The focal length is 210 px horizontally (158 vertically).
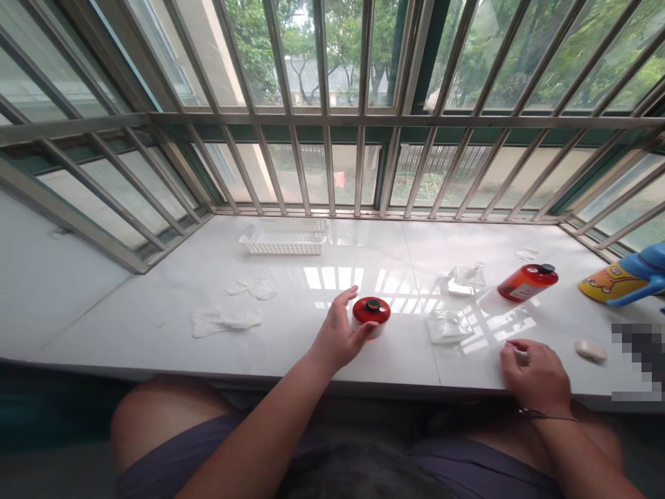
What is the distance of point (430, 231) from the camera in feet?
2.718

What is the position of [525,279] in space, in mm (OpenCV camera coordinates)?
(448, 92, 463)

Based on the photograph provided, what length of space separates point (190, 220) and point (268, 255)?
402 mm

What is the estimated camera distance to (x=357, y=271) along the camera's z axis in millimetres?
1287

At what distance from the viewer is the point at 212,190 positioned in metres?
0.920

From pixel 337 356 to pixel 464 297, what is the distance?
403mm

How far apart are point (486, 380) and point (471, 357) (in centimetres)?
5.2

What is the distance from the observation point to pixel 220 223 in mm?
891

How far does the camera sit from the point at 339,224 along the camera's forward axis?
904 mm

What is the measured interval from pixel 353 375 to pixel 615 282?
2.207ft

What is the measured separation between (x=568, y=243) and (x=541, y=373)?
2.306ft

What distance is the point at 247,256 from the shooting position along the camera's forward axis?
0.732 metres

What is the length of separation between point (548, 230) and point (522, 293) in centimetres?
53.0

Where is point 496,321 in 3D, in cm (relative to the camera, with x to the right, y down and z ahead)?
(101.0, 58.3, 125.2)

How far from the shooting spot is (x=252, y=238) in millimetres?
736

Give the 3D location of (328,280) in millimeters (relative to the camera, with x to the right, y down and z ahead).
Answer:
(-17, 247, 1321)

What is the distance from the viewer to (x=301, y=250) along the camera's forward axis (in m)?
0.670

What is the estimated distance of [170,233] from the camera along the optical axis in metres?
0.807
